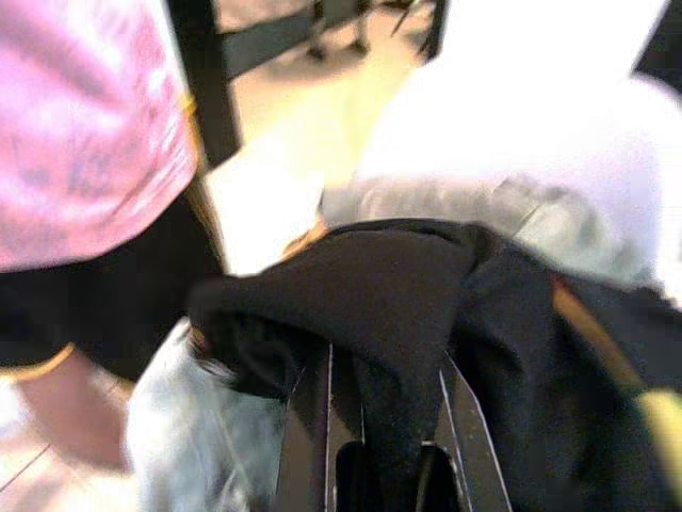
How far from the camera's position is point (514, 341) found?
4.03 inches

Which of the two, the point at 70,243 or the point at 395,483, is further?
the point at 70,243

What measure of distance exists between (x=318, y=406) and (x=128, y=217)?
1.053ft

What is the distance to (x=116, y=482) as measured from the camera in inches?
31.37

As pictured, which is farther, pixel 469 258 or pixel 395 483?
pixel 469 258

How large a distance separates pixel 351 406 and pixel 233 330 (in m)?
0.041

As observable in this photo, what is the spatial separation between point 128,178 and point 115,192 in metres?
0.014

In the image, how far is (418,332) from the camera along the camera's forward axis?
0.247 feet

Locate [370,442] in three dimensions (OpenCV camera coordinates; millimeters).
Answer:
(5, 31, 70)

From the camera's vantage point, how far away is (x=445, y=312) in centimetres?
8.0

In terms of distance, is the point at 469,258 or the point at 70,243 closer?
the point at 469,258

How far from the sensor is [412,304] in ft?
0.260

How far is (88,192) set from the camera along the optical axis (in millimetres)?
300

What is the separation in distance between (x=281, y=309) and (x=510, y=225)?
8.32 inches

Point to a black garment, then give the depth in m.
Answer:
(393, 308), 0.078 m

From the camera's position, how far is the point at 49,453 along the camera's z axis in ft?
2.719

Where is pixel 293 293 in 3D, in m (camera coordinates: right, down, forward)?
(-0.010, 0.008, 0.085)

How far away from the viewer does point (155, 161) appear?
13.33 inches
